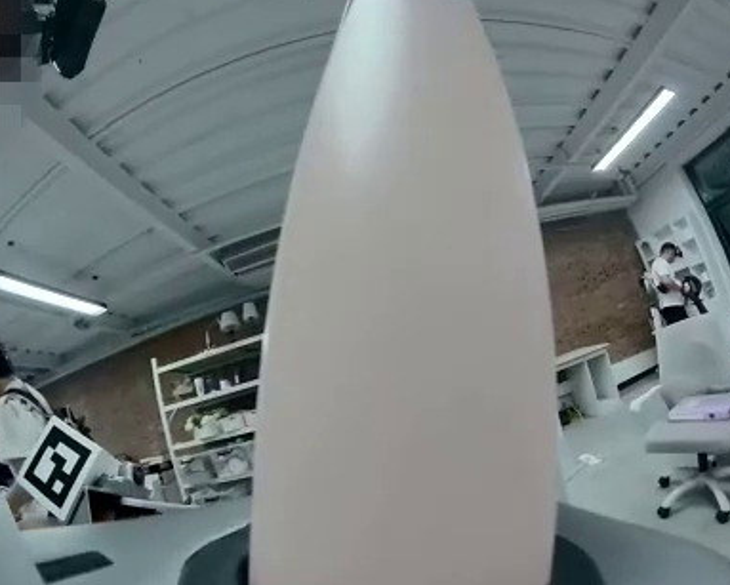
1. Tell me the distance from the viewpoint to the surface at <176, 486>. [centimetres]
264.2 cm or so.
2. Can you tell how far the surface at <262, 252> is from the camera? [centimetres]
303.2 cm.
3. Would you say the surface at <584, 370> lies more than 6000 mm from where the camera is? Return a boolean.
False
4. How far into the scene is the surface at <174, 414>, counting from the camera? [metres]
3.156 m from the camera.
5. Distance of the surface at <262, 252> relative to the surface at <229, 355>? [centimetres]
They're about 119.4 cm apart.
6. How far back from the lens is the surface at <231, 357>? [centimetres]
Estimated at 310.8 cm.
